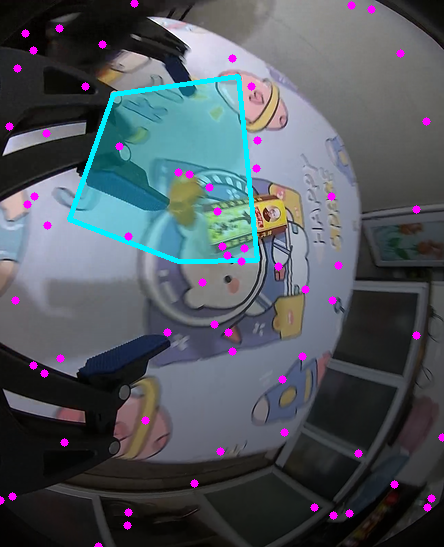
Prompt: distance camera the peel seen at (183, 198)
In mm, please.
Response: 211 millimetres

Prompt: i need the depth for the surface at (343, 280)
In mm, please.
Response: 405 millimetres

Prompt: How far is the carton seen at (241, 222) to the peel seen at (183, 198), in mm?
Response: 72 millimetres

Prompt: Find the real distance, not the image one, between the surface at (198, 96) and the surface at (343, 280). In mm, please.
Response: 450 millimetres

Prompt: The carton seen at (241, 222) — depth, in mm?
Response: 237 millimetres

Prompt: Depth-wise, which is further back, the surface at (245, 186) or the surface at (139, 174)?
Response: the surface at (245, 186)

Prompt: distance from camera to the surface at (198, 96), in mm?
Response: 239 millimetres

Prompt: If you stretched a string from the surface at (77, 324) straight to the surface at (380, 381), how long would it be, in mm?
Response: 1209 millimetres

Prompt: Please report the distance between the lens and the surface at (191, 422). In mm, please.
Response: 245 millimetres

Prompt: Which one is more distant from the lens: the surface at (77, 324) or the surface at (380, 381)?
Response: the surface at (380, 381)

